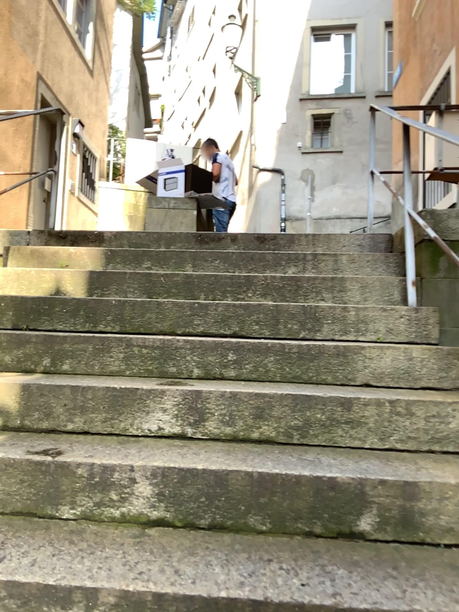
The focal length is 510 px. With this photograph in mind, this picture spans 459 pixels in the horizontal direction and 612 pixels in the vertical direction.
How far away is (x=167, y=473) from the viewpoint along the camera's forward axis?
1.37 meters

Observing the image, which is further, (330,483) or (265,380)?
(265,380)

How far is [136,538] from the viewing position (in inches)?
50.3

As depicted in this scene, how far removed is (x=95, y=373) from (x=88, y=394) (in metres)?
0.23

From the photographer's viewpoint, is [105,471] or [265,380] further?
[265,380]

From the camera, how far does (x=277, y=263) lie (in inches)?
113

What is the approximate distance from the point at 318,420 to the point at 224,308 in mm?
908

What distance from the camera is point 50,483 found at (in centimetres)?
140

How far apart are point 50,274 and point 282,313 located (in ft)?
4.22

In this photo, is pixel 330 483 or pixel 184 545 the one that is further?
pixel 330 483

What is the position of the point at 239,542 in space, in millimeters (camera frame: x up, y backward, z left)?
(-594, -1264, -21)

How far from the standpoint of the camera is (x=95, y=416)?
1.71 metres

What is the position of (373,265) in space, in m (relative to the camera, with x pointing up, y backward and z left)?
(0.21, -2.78, -0.78)

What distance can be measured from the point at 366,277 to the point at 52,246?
1909mm

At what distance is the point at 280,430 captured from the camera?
1.66 metres

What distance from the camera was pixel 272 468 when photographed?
4.46ft

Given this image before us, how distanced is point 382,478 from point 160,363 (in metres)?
0.99

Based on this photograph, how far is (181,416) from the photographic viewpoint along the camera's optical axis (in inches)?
66.6

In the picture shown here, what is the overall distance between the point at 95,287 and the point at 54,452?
1.27m

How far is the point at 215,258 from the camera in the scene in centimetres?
295

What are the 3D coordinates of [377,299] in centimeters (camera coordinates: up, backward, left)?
(3, -247, -72)

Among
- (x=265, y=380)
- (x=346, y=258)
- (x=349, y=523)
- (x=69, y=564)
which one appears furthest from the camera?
(x=346, y=258)

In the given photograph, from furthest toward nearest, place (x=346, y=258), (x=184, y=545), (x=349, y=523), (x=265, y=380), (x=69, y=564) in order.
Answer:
(x=346, y=258)
(x=265, y=380)
(x=349, y=523)
(x=184, y=545)
(x=69, y=564)
